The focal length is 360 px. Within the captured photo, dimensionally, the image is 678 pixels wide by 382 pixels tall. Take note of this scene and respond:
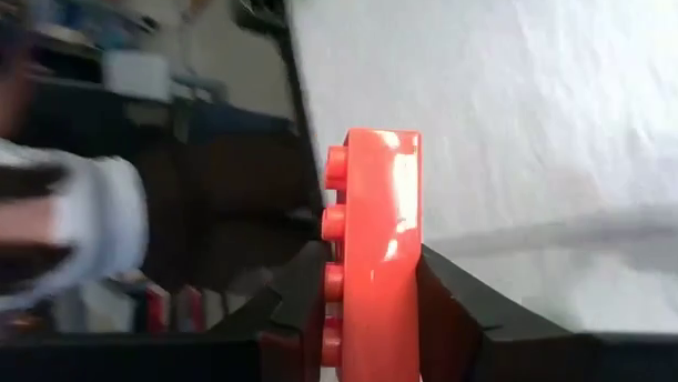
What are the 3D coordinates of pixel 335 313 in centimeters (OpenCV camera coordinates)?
(-0.1, 3.1, 9.2)

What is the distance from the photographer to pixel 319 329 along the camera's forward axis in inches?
2.89

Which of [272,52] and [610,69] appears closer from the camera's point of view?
[610,69]

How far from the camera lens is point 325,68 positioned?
0.329 metres

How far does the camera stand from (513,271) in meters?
0.226

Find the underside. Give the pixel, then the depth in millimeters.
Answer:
(416, 271), 91 millimeters

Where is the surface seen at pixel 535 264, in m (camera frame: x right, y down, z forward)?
(0.119, 0.045, 0.218)

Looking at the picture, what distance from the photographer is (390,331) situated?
0.086m

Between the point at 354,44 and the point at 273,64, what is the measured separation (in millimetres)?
106

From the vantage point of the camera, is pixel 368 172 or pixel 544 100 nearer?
pixel 368 172

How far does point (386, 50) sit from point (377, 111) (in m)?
0.047

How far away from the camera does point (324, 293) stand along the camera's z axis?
8.2 centimetres

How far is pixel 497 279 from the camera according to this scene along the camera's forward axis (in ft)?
0.764

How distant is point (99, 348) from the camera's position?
0.034 meters

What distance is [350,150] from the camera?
0.095 m

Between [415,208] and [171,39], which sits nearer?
[415,208]

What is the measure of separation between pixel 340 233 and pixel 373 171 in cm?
1.8

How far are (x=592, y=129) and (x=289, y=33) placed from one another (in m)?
0.278
